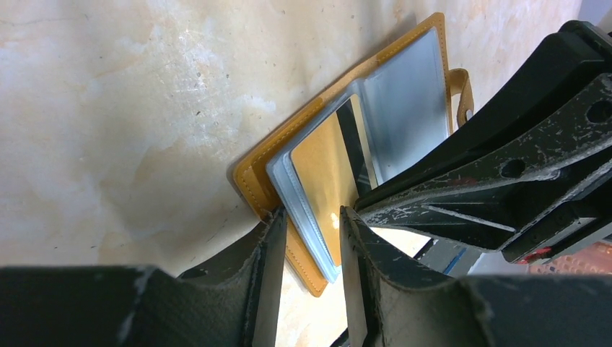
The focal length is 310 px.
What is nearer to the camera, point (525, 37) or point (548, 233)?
point (548, 233)

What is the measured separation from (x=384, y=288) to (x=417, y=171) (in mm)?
105

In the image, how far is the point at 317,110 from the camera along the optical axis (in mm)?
152

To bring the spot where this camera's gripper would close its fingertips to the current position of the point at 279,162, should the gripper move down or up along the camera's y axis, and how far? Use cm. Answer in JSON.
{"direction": "up", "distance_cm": 2.4}

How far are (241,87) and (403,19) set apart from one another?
0.390ft

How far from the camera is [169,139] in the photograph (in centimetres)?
11.0

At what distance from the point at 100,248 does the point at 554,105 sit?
0.179m

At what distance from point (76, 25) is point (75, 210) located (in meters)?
0.054

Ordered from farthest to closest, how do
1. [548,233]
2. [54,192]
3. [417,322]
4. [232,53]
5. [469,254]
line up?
[469,254] → [548,233] → [232,53] → [54,192] → [417,322]

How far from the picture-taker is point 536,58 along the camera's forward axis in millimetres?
128

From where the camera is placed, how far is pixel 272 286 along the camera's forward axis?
0.335 ft

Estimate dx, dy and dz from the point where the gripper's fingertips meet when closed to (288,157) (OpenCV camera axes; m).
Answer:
(-0.010, -0.026, -0.013)

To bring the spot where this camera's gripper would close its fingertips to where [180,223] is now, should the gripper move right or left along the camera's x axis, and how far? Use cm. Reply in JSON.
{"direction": "left", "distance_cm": 5.1}

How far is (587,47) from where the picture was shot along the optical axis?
0.118m

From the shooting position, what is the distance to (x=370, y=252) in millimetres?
89

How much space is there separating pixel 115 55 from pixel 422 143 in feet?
0.601

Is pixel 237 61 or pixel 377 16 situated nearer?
pixel 237 61

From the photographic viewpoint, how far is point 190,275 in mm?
72

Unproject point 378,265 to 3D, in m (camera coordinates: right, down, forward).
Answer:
(0.017, 0.023, 0.079)

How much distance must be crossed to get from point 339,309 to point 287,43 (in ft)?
0.589

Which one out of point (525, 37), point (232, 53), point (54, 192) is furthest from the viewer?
point (525, 37)

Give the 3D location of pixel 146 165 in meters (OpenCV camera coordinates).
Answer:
(-0.057, -0.003, 0.107)

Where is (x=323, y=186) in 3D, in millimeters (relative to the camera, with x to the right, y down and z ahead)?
(6, 7, 157)

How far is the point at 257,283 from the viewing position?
0.252 feet

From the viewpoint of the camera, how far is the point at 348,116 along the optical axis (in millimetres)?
158

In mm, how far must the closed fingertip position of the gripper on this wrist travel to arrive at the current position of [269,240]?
50

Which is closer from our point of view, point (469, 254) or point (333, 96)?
point (333, 96)
